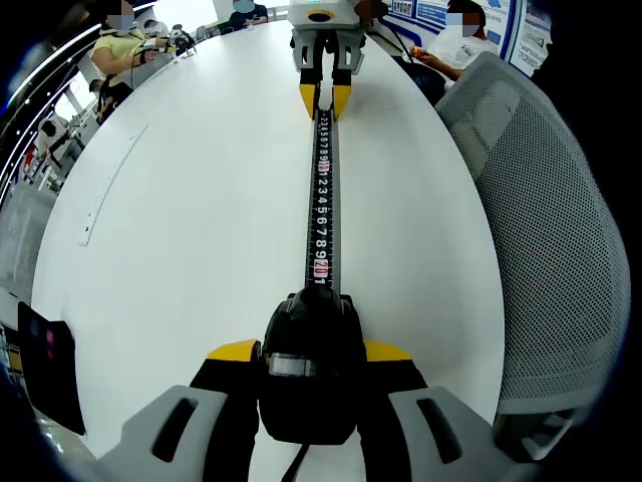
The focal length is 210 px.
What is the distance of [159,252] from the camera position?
191 mm

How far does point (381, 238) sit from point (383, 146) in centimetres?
12.1

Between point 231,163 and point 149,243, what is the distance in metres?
0.14

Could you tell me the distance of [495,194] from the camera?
0.19 metres

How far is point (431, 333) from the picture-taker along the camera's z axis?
0.493 ft

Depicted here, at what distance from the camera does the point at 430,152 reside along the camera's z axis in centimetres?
21.9

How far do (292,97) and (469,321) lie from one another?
379mm

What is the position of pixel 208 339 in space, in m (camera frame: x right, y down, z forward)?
(-0.096, 0.084, 0.157)

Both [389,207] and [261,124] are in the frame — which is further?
[261,124]

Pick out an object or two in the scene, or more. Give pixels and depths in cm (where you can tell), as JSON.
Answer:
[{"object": "black tape measure case", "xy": [310, 357]}, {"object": "blade", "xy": [323, 196], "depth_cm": 19.6}]

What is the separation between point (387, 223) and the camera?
0.19 metres

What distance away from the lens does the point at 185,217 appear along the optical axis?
8.09 inches

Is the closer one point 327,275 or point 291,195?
point 327,275

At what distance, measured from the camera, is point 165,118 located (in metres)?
0.31

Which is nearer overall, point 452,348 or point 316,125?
point 452,348

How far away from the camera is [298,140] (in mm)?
235

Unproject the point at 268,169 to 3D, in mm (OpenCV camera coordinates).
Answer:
(-53, -84, 221)

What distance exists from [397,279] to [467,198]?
135 millimetres
